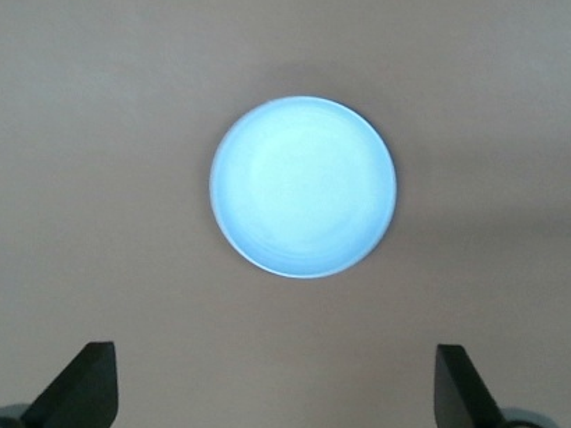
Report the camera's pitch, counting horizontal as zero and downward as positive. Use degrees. 78
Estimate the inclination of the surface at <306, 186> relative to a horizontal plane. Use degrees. 1
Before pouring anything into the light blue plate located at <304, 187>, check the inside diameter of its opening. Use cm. 19
